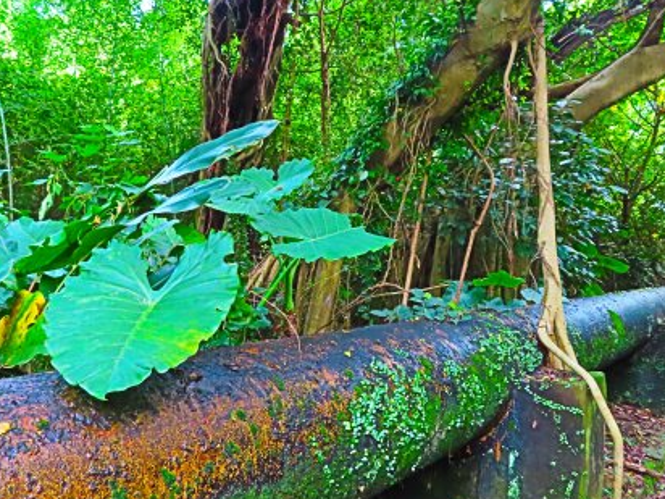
**What distance separates the large green leaf located at (x=138, y=314) from the camera?**
About 1.43 m

**How far is the hanging aerial root located at (x=615, y=444) from where the picture was taken?**
About 2.86 m

**Say the depth of the yellowing leaf located at (x=18, y=331).**
About 1.69 m

**Estimate depth: the surface at (x=123, y=423).**
About 1.38 m

**Relative to the camera, is the surface at (x=210, y=465) farther off than the surface at (x=296, y=459)? Reply YES or NO.**
NO

**How far from the camera would you say the surface at (x=351, y=454) is?**
About 1.89 m

